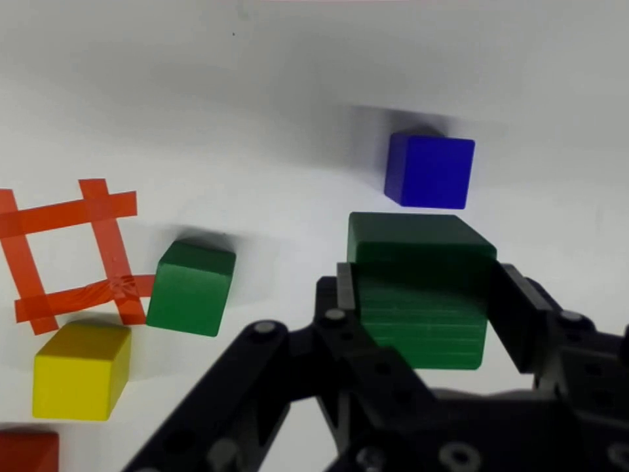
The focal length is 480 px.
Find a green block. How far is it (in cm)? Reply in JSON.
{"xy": [195, 267], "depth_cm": 31.9}
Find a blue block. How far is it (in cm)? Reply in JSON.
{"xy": [428, 164], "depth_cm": 31.9}
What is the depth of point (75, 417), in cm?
33.5
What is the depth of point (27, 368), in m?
0.370
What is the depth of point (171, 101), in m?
0.334
